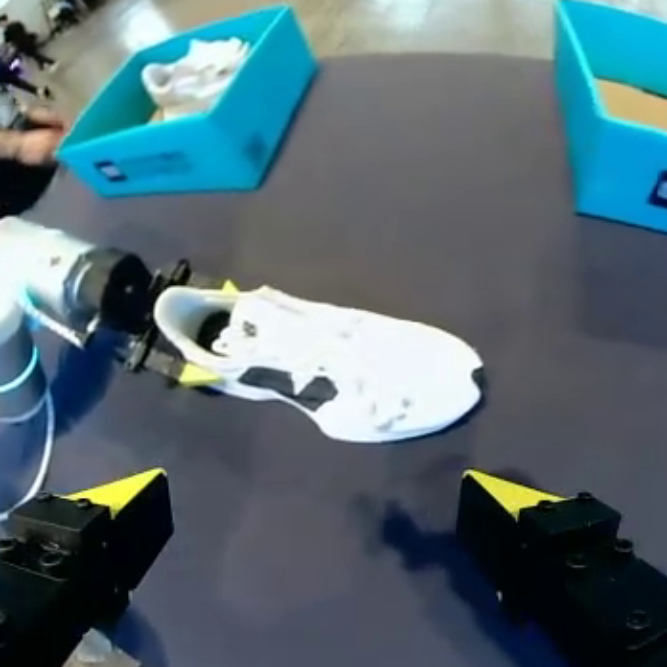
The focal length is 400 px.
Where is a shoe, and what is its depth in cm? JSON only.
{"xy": [372, 376], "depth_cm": 30.7}
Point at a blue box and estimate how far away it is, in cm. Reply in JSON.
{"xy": [219, 148], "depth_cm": 45.9}
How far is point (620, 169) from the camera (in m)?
0.284
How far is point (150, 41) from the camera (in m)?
2.998
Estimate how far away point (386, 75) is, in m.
0.547
